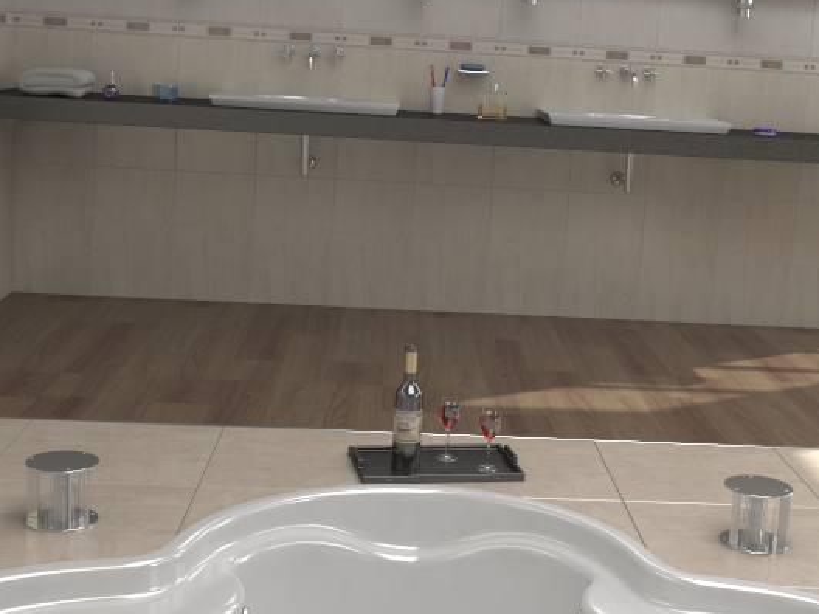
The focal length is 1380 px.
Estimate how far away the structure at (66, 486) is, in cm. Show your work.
Edge pixels: (61, 450), (61, 531)
True span ≈ 17.1 cm
Apparent span = 531 - 450 = 81 px
Distance from the camera = focal length * true span / apparent span = 1380 * 17.1 / 81 = 291.3 cm
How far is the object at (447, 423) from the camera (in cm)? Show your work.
Edge pixels: (449, 398), (449, 462)
True span ≈ 16.3 cm
Apparent span = 462 - 398 = 64 px
Distance from the camera = focal length * true span / apparent span = 1380 * 16.3 / 64 = 351.5 cm
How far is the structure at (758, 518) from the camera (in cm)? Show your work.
Edge pixels: (758, 475), (758, 552)
True span ≈ 17.1 cm
Apparent span = 552 - 475 = 77 px
Distance from the camera = focal length * true span / apparent span = 1380 * 17.1 / 77 = 306.5 cm
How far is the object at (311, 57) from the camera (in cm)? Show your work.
Edge pixels: (279, 54), (344, 56)
True span ≈ 24.3 cm
Apparent span = sqrt((344 - 279)^2 + (56 - 54)^2) = 65 px
Distance from the camera = focal length * true span / apparent span = 1380 * 24.3 / 65 = 515.9 cm
